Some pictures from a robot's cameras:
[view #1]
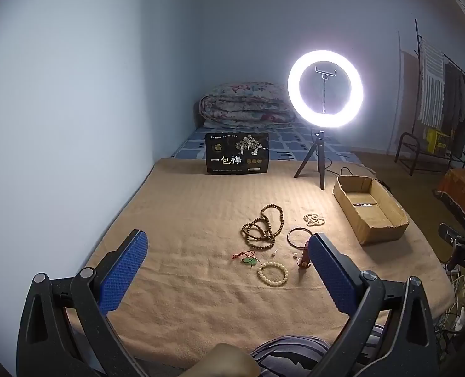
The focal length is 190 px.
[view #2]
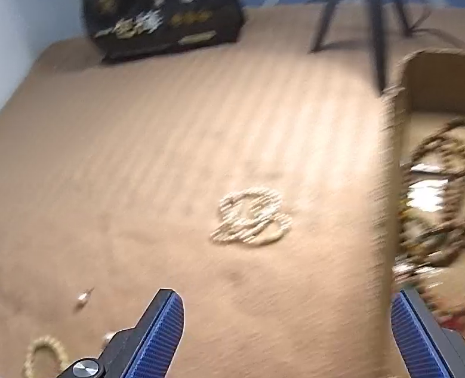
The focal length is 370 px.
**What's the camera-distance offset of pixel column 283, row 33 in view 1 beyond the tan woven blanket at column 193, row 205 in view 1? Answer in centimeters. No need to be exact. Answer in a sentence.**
The range offset of pixel column 283, row 33 in view 1 beyond the tan woven blanket at column 193, row 205 in view 1 is 70 centimetres.

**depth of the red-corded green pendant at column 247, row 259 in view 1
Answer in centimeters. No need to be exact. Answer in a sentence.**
The distance between the camera and the red-corded green pendant at column 247, row 259 in view 1 comes out to 40 centimetres.

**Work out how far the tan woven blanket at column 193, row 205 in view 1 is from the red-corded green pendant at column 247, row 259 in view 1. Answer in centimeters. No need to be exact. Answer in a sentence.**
Between the tan woven blanket at column 193, row 205 in view 1 and the red-corded green pendant at column 247, row 259 in view 1, the distance is 24 centimetres.

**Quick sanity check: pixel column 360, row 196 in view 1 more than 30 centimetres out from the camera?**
yes

